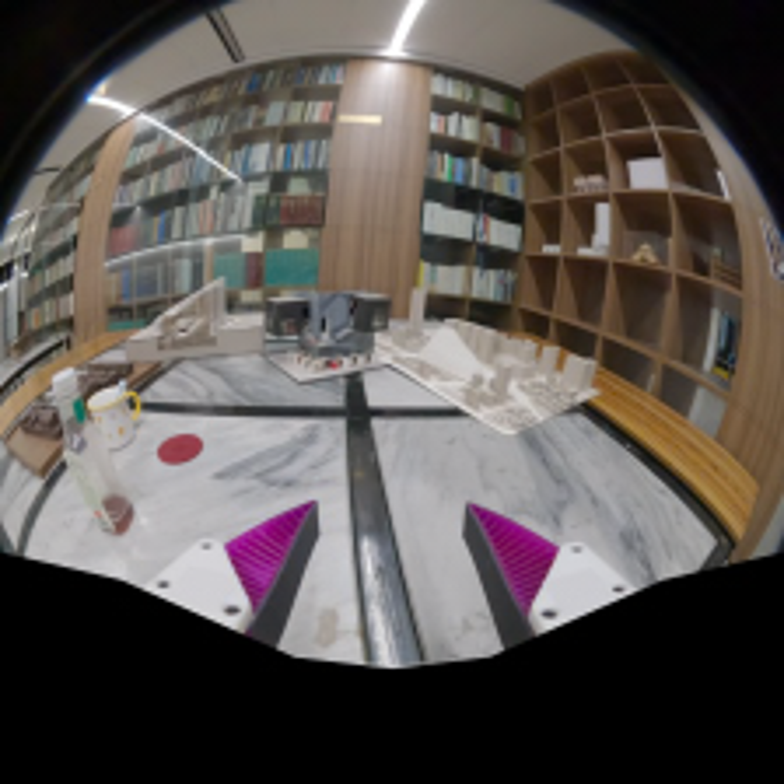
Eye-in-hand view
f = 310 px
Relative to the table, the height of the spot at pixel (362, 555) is 0mm.
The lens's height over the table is 279mm.
